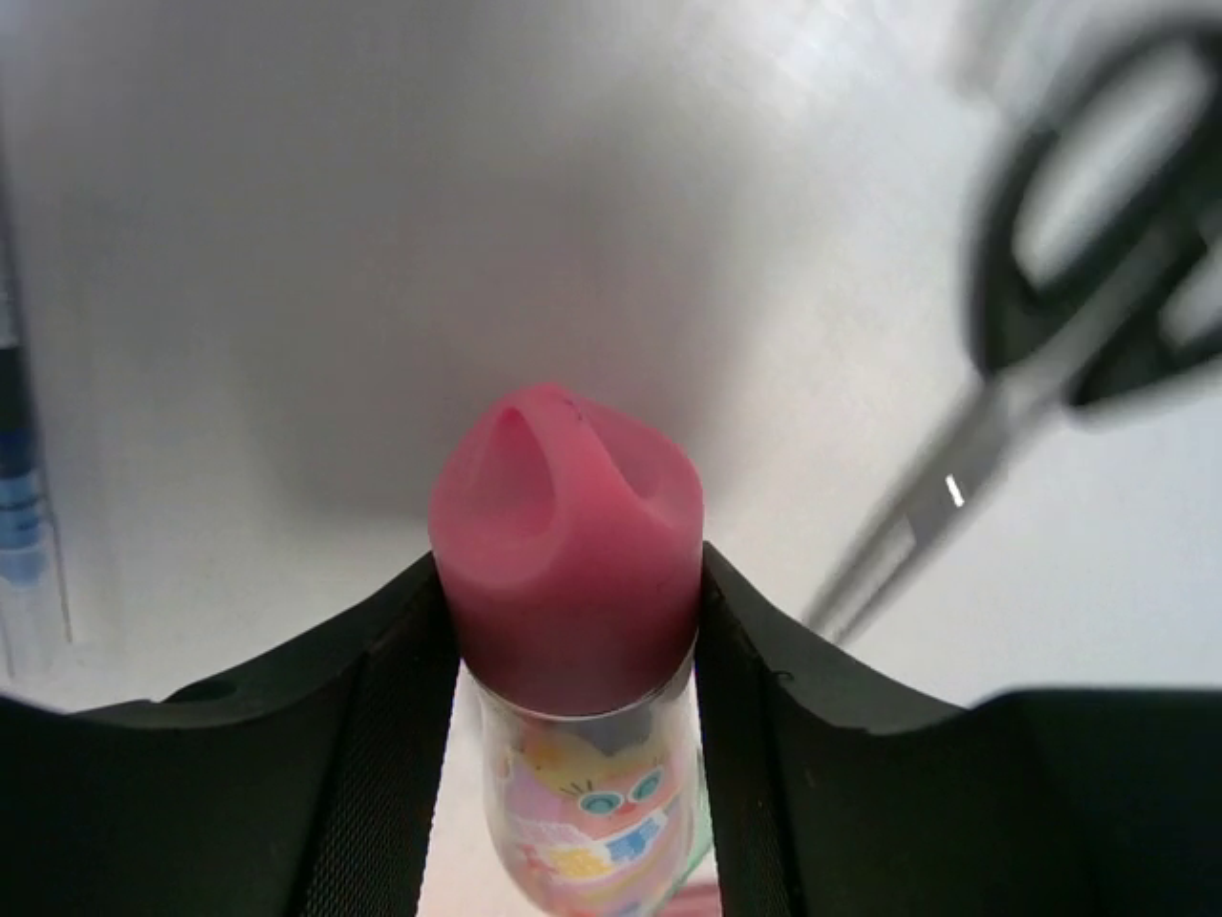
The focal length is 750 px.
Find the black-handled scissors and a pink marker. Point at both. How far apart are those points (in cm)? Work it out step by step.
Black-handled scissors: pixel (1075, 339), depth: about 14.0 cm
Pink marker: pixel (566, 511), depth: about 10.4 cm
Gap across the image: about 9.9 cm
Depth gap = 14.0 - 10.4 = 3.6 cm
Straight-line distance = sqrt(gap across the image^2 + depth gap^2) = sqrt(9.9^2 + 3.6^2) = 10.5 cm
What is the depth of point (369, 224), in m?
0.122
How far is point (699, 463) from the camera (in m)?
0.155
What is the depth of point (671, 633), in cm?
11.4
